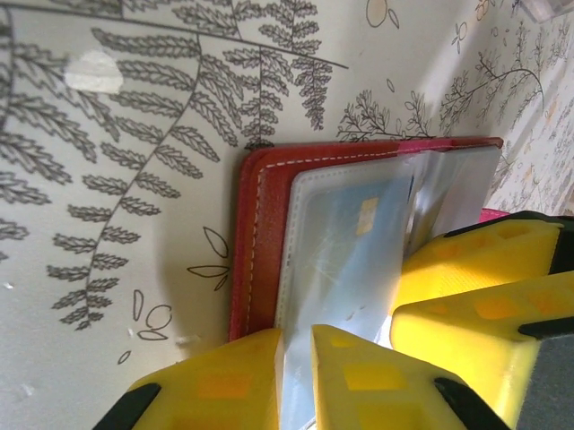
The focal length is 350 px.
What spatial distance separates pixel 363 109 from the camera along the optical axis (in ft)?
0.313

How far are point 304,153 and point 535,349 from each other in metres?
0.070

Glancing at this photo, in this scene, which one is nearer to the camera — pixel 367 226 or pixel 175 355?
pixel 175 355

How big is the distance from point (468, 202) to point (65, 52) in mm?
169

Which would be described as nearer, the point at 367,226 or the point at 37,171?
the point at 37,171

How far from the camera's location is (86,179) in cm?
5.3

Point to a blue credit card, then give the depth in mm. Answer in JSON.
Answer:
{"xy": [341, 243], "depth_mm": 100}

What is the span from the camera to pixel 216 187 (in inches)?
2.78

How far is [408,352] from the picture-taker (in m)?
0.107

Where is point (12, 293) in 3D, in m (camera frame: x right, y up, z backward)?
(-0.042, -0.012, -0.052)

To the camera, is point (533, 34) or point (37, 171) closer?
point (37, 171)

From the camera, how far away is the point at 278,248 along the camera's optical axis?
3.27 inches

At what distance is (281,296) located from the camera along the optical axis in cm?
8.8

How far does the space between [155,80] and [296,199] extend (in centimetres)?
3.8

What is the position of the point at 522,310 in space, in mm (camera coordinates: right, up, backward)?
(61, -25, -90)

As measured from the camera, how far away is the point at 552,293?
0.093m

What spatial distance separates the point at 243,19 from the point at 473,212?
0.159 metres

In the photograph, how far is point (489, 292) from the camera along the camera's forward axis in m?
0.101
